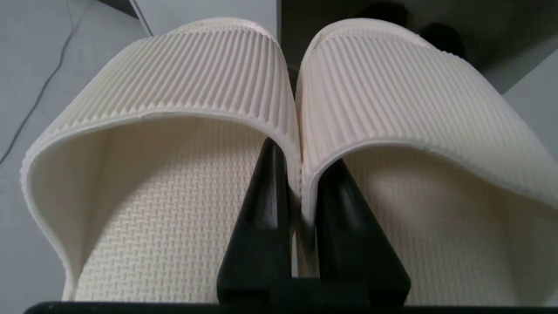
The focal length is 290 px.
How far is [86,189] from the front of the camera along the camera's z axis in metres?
0.186

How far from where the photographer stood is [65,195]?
18.1 centimetres

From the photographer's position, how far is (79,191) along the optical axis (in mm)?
189

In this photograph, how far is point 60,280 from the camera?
760 millimetres

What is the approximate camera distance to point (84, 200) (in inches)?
7.21

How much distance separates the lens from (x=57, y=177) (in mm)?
172

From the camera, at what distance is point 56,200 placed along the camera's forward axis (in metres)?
0.175

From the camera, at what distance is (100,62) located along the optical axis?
1.016 meters
